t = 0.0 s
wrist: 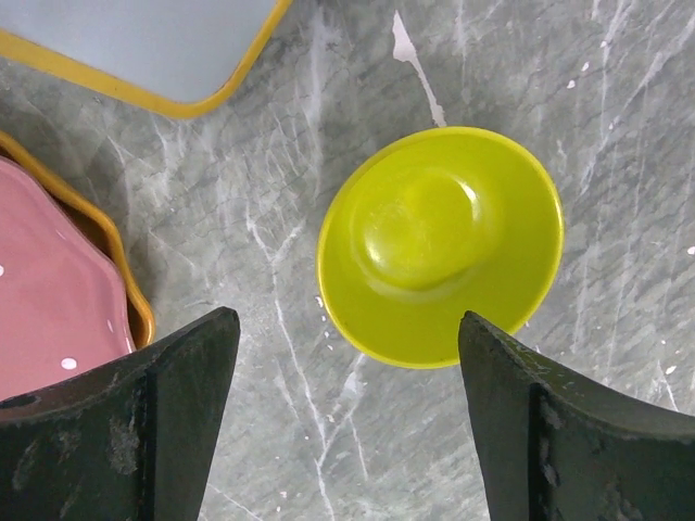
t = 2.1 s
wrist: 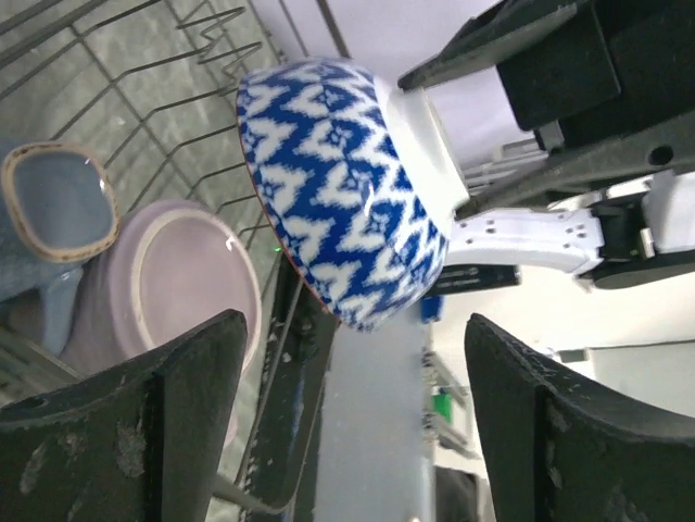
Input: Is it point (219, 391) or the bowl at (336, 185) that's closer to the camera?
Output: Point (219, 391), I think.
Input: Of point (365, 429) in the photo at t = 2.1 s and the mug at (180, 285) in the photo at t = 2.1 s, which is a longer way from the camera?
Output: Looks like point (365, 429) in the photo at t = 2.1 s.
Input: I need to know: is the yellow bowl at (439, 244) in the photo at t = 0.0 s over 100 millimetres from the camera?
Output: Yes.
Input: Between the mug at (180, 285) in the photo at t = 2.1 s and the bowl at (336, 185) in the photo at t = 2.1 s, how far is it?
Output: Around 113 millimetres.
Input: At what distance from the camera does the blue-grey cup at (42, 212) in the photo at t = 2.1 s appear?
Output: It's 166 millimetres away.
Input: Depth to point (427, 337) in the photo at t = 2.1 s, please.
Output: 976 millimetres, roughly.
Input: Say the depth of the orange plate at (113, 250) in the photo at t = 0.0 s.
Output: That's 205 millimetres.
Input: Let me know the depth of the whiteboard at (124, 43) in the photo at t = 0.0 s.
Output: I'd say 141 millimetres.
